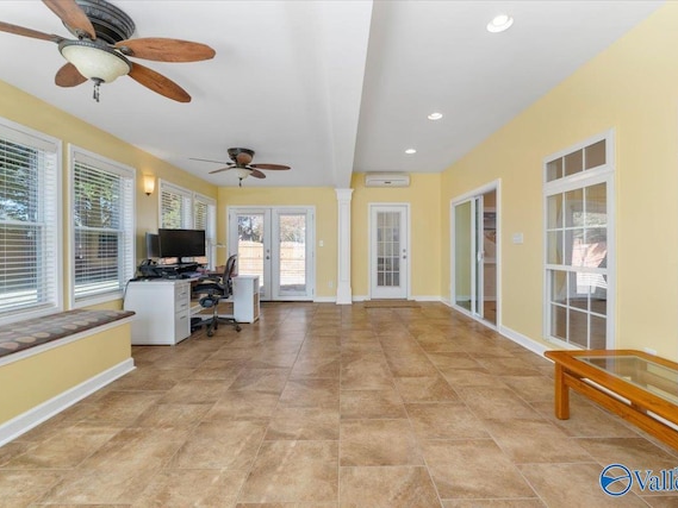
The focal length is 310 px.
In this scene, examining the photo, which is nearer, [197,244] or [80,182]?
[80,182]

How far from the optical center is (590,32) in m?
2.12

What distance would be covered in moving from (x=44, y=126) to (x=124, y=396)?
261 centimetres

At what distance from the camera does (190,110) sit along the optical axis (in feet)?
10.3

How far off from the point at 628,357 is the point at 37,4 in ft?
13.8

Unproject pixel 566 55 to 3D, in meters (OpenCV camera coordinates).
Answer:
(1.76, -1.54, 2.38)

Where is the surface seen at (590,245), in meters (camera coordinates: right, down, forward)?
(2.13, -0.07, 2.61)

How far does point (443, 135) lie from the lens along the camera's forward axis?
160 inches

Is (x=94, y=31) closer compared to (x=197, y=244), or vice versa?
(x=94, y=31)

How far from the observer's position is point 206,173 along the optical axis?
18.2 feet

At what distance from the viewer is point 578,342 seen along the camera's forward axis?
2777 mm

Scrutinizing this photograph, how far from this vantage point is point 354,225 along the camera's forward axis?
6493 millimetres

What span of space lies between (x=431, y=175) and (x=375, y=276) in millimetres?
2409

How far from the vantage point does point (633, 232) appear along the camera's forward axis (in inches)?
85.1

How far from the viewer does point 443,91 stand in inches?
113

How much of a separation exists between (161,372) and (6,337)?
1.13m

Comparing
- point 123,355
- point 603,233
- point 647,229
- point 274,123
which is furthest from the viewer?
point 274,123

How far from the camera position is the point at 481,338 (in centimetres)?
384

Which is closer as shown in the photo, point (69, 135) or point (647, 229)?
point (647, 229)

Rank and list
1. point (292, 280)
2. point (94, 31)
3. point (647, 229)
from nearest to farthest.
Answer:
point (94, 31)
point (647, 229)
point (292, 280)

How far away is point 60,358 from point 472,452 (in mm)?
2882

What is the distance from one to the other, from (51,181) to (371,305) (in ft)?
15.9

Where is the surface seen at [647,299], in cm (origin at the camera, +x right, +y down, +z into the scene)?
(208, 30, 206)
